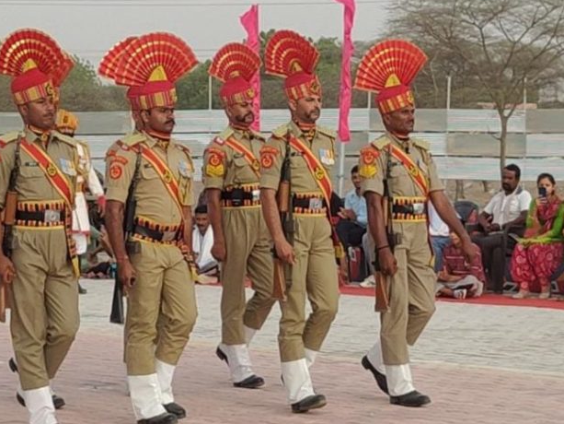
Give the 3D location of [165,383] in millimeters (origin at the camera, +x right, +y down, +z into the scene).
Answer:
(-716, 1052, 9170)

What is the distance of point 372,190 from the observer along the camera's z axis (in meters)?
9.66

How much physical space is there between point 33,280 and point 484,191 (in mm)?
31077

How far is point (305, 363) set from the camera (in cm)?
947

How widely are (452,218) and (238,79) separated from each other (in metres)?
1.76

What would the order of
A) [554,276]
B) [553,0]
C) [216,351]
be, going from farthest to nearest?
[553,0]
[554,276]
[216,351]

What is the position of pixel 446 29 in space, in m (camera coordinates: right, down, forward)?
(4.82, -5.33, 44.18)

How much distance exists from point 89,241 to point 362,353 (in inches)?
296

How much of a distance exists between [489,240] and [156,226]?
925 centimetres

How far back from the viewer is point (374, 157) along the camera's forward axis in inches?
385

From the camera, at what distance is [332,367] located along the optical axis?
11576mm

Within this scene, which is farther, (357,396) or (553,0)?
(553,0)

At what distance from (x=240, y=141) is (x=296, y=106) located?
1.63 feet

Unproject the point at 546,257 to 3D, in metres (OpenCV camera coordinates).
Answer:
(2.97, 0.51, 16.97)

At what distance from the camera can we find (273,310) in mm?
15675

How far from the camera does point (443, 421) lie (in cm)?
910

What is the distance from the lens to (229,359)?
416 inches

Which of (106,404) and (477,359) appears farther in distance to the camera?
(477,359)

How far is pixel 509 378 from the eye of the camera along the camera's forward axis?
11040mm

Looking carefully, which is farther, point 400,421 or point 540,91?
point 540,91

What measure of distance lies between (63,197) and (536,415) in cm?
322

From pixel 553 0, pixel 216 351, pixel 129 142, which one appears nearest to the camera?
pixel 129 142

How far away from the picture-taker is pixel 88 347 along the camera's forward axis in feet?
42.2
